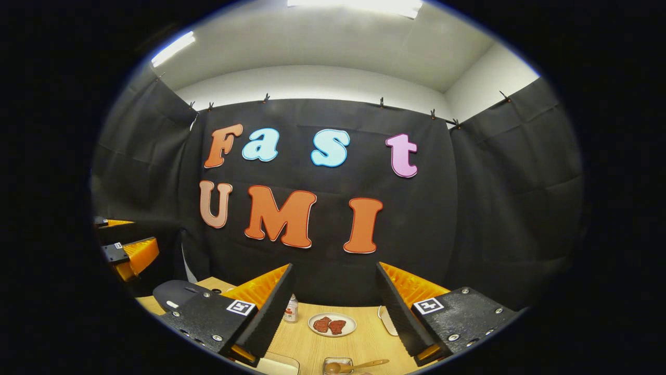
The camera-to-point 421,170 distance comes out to eighty-two centimetres.
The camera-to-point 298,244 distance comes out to seventy-five centimetres.
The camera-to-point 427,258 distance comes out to seventy-three centimetres.
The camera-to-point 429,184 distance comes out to eighty-one centimetres.
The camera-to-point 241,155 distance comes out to eighty-three centimetres.
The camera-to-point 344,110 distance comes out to eighty-nine centimetres.
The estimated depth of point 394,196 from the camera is seventy-nine centimetres.
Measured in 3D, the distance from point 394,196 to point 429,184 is twenty-three centimetres.
